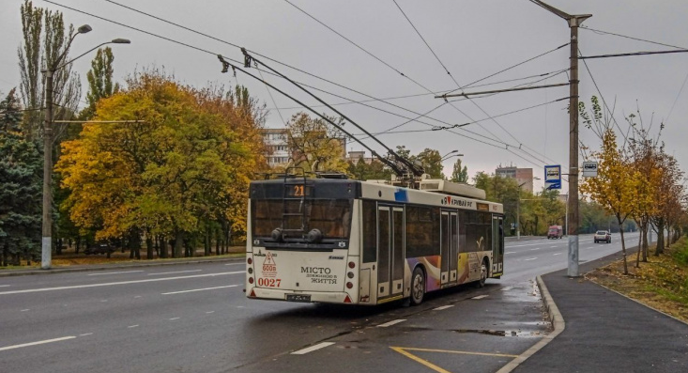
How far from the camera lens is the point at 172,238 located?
50.0m

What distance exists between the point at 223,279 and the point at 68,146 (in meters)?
29.0

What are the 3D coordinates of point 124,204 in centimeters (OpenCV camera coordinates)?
(-1407, 114, 4638)

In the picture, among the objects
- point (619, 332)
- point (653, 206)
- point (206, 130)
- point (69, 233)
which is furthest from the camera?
point (69, 233)

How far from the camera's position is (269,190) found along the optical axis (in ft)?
46.7

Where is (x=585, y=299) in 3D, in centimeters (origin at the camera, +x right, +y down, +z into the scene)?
(544, 254, 1634)

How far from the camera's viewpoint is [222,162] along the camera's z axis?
46921 millimetres

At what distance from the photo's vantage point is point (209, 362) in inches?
354

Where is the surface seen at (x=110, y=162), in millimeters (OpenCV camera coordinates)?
(-14731, -1538, 45627)

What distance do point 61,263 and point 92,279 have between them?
27922 mm

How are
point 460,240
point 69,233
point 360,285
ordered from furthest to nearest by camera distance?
point 69,233, point 460,240, point 360,285

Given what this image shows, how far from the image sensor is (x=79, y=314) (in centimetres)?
1352

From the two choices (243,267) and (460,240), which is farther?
(243,267)

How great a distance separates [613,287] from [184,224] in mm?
31780

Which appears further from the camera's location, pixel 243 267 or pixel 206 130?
pixel 206 130

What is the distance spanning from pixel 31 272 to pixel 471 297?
1619cm

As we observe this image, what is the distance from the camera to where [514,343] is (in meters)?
10.8

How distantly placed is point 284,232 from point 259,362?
5.05 m

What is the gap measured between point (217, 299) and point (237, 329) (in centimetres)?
495

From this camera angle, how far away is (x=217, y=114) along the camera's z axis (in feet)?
161

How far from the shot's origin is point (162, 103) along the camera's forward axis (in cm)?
4900

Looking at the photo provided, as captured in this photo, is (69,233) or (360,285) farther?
(69,233)

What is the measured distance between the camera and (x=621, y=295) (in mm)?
17296
